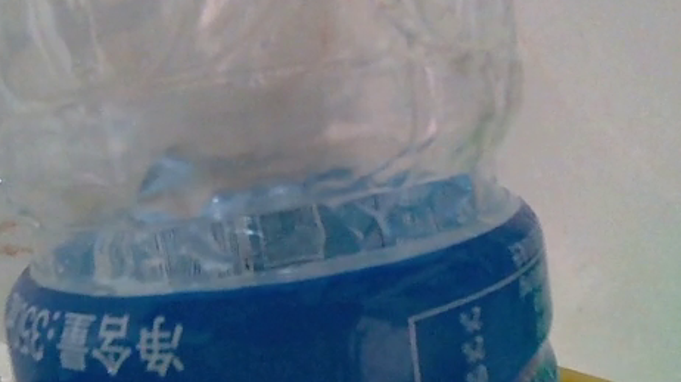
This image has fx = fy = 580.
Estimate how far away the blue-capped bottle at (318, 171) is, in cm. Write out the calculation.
Actual size: about 9.0 cm
Endpoints: (12, 210), (491, 150)
Apparent size = sqrt((491 - 12)^2 + (210 - 150)^2) = 483 px
Distance from the camera = focal length * actual size / apparent size = 580 * 9.0 / 483 = 10.8 cm
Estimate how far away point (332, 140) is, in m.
0.11
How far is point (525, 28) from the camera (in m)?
0.12
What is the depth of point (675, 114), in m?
0.13
